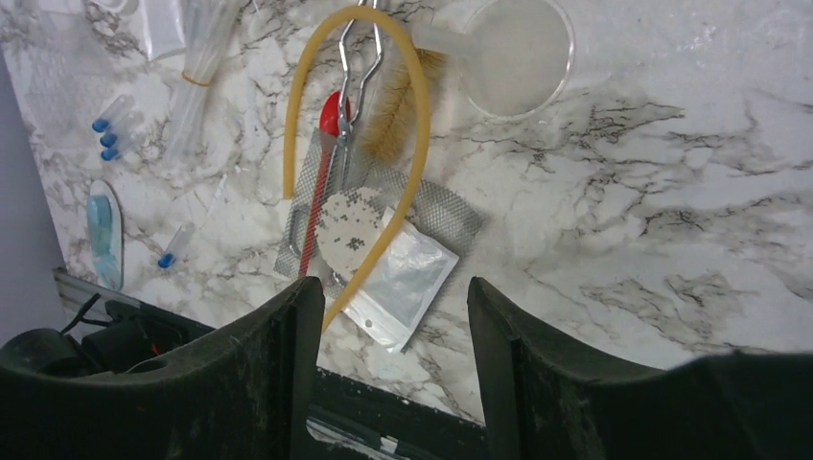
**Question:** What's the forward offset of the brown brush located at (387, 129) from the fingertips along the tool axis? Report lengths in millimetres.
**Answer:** 130 mm

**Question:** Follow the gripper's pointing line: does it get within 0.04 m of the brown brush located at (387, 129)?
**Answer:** yes

